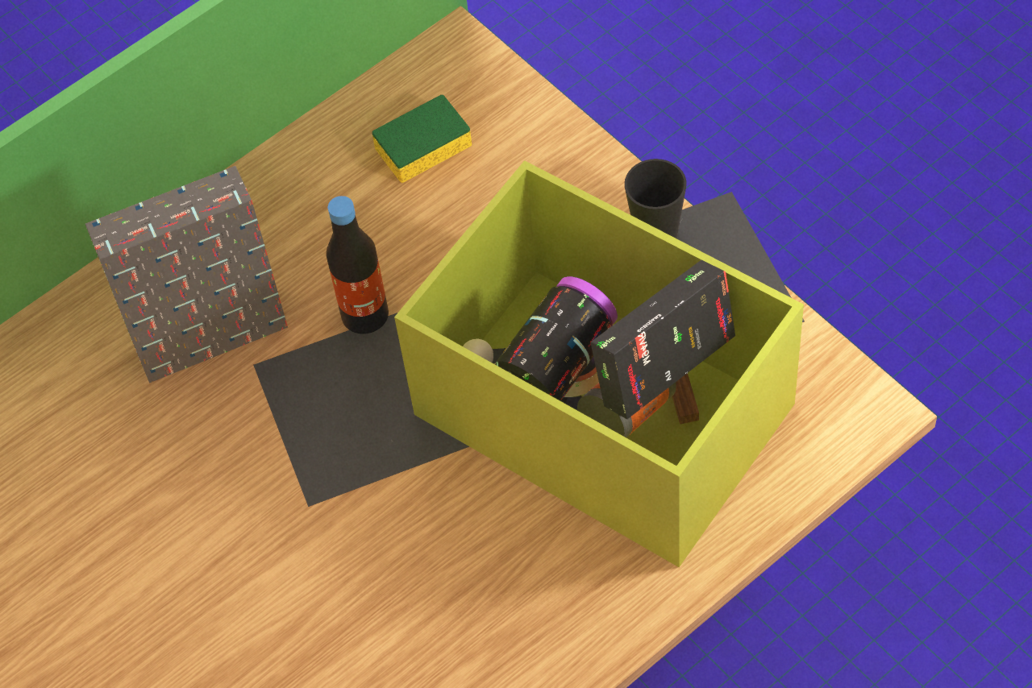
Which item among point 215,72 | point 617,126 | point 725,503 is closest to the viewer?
point 725,503

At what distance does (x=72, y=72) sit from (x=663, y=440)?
1.620 meters

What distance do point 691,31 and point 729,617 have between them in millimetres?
1104

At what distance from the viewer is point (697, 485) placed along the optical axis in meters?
2.389

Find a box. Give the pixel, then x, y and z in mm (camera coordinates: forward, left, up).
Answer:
[189, 273], at (2531, 383, 83)

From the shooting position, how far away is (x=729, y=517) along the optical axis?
252.3cm

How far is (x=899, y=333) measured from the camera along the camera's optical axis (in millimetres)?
3365

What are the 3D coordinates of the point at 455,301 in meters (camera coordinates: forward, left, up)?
(2.541, 0.072, 0.050)

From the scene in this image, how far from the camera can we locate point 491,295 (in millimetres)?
2628

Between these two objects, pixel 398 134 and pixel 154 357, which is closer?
pixel 154 357

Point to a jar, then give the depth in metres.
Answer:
(559, 337), 2.439 metres

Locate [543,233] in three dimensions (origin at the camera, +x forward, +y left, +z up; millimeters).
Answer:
(2631, -33, 135)

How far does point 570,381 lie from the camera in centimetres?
245.1

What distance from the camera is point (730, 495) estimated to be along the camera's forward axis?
2.537 metres

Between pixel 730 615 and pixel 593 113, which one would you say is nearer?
pixel 730 615

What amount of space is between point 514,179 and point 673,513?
0.443 m

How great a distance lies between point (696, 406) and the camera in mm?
2580

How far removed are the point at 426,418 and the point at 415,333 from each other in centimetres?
20.2

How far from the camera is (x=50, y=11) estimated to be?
3831mm
